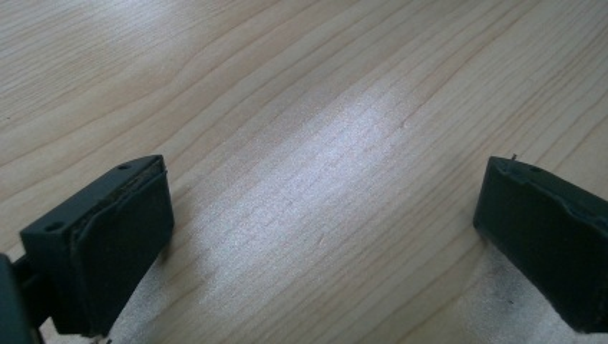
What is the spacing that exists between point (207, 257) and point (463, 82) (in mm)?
112

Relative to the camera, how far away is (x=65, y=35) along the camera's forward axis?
4.91 inches

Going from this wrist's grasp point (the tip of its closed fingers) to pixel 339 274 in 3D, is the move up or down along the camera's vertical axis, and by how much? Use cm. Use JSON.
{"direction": "down", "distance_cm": 2.8}

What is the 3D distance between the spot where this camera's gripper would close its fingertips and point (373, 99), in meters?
0.033

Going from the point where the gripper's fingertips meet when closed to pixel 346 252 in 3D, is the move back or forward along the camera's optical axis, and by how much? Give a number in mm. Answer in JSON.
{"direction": "back", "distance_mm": 17}

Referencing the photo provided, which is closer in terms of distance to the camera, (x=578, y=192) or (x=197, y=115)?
(x=578, y=192)

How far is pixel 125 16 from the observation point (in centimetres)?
12.9

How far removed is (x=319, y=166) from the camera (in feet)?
0.344

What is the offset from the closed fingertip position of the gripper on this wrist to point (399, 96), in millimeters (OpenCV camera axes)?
(26, -30, 5)

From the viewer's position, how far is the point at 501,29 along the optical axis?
5.15 inches

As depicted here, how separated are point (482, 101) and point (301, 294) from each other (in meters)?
0.096

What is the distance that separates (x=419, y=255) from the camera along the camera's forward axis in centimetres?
9.4

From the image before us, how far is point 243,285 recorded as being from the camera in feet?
0.296

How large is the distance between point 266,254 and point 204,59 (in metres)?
0.079

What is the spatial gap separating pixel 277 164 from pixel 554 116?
0.340 feet

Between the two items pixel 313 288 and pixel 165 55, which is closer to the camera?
pixel 313 288

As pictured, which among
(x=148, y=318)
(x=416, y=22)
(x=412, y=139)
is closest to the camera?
(x=148, y=318)

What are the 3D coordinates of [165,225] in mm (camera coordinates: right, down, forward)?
(-39, 15, 88)

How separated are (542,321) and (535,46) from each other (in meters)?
0.106

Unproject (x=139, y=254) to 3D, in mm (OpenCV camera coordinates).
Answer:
(-38, 19, 71)

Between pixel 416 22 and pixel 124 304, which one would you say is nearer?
pixel 124 304

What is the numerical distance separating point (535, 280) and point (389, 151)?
5.5cm

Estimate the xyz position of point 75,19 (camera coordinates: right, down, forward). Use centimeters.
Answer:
(-9.5, -6.4, 12.8)

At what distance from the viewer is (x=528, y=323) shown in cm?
8.8

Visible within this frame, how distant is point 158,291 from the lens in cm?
8.9

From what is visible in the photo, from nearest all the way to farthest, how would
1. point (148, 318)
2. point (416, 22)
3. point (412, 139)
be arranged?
point (148, 318)
point (412, 139)
point (416, 22)

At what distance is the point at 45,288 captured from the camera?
5.2 centimetres
